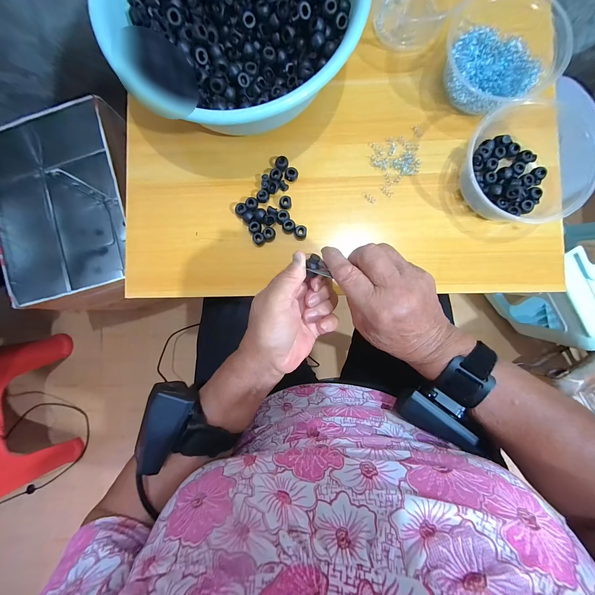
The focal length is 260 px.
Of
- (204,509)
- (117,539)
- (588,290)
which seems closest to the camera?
(204,509)

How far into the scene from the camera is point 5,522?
4.099 ft

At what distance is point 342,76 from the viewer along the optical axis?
0.37 m

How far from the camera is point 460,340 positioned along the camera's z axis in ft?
0.79

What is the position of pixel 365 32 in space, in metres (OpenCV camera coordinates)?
(0.094, -0.364, 0.361)

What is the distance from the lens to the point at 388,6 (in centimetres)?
35.6

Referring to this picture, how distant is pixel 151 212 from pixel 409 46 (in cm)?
42.4

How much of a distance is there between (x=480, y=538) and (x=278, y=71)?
478mm

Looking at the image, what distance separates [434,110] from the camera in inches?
14.19

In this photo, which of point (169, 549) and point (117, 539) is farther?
point (117, 539)

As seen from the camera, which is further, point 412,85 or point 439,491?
point 412,85

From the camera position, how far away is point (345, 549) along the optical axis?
0.501 feet

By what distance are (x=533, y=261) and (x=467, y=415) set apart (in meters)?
0.24

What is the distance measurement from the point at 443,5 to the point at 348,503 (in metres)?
0.57

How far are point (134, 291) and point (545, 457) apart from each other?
479 mm

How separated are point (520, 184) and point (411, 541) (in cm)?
40.0

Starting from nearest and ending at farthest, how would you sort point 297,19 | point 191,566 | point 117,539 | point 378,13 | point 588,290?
1. point 191,566
2. point 117,539
3. point 297,19
4. point 378,13
5. point 588,290

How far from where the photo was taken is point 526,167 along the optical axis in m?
0.34

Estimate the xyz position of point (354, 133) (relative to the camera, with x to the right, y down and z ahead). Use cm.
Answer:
(7.9, -22.8, 36.7)

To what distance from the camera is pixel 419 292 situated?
0.21m

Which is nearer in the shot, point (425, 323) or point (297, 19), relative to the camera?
point (425, 323)

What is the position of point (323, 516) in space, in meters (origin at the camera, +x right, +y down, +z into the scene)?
(0.017, 0.143, 0.171)

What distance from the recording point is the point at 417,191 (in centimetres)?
36.0
